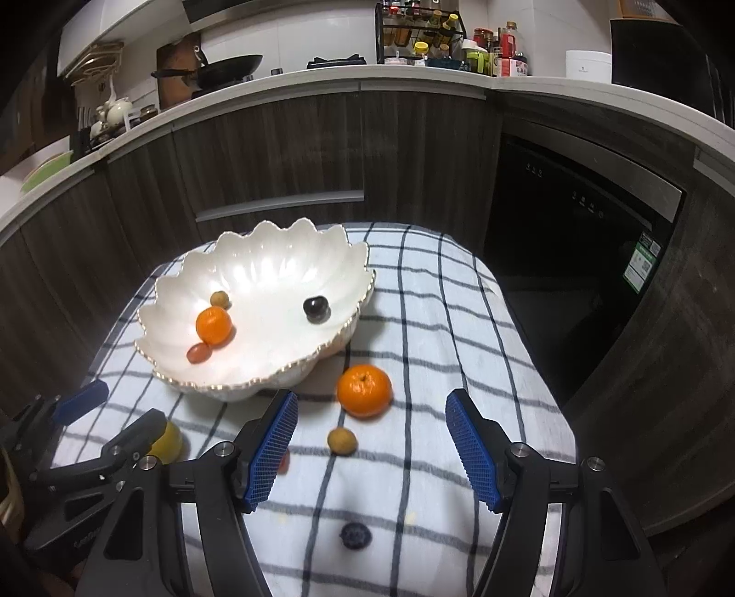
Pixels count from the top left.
Is the small brown fruit at (342, 441) less than 16 in out from the lens? Answer yes or no.
Yes
Camera-to-pixel (381, 489) range? Roughly is fine.
7 in
Find which of the checked cloth at (436, 321) and the white scalloped bowl at (271, 271) lies farther from the camera.
The white scalloped bowl
Which one is more in the foreground, the black oven at (574, 220) or the blueberry at (354, 535)?
The blueberry
What's the camera-distance offset of pixel (489, 205) beyond pixel (461, 502)? Roughly is fine.
26 in
how far apart the white scalloped bowl at (271, 271) and the small brown fruit at (342, 441)
Roughly is fine.
11 in
